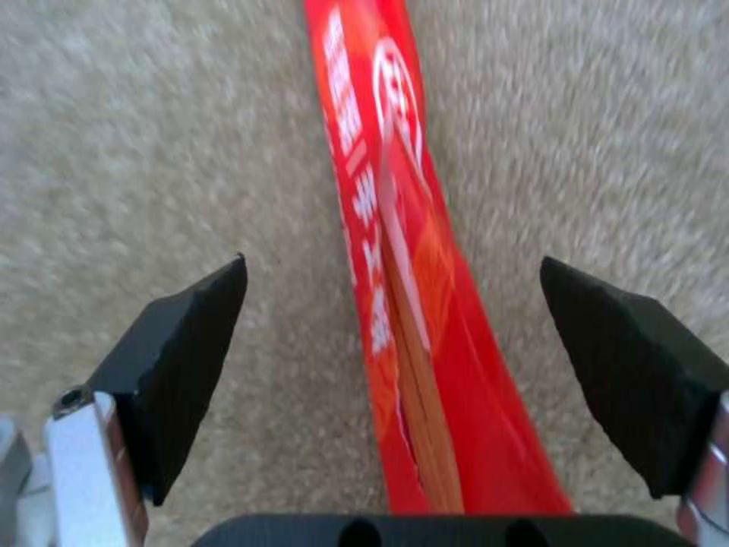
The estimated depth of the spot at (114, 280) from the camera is 17 cm.
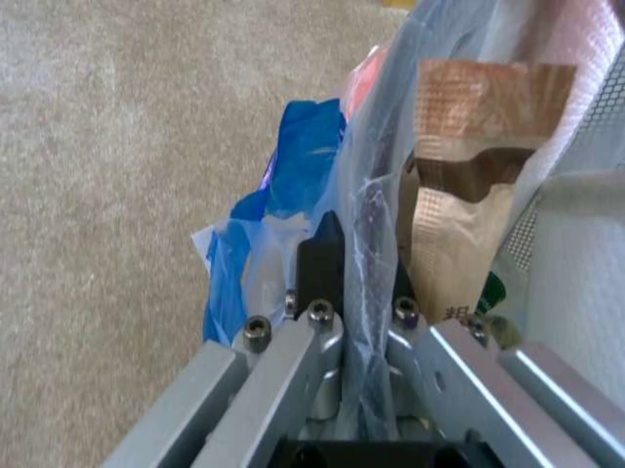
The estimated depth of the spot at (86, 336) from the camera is 33 cm.
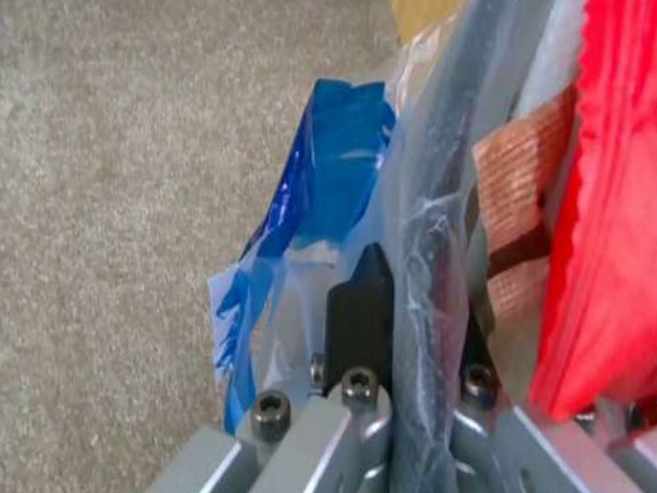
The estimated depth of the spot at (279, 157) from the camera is 44 cm.
